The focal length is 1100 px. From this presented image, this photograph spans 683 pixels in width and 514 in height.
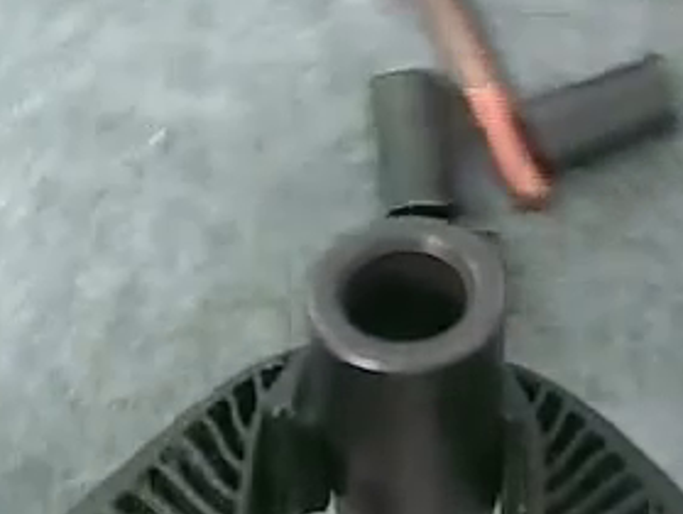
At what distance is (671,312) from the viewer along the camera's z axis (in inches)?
9.36

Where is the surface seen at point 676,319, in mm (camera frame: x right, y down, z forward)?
(74, 14, 237)

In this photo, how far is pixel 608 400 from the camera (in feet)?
0.769

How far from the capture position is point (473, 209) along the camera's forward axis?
25.5 centimetres

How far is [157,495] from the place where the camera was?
10.5cm

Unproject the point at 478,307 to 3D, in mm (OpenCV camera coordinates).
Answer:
(12, 5, 99)

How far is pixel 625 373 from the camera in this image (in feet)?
0.773

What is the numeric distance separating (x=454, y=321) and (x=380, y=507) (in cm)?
2.1

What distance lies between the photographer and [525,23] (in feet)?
0.877

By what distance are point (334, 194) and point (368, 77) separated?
32 mm

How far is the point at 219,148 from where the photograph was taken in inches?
10.72

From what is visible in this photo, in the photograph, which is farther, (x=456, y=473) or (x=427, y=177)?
(x=427, y=177)

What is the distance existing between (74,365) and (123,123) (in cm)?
6.1

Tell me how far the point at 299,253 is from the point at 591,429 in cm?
15.3

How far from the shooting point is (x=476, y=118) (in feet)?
0.834

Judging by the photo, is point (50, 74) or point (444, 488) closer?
point (444, 488)

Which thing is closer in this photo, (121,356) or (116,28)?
(121,356)

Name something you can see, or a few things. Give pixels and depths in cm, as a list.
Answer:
- black sleeve [402, 397]: 9.9 cm
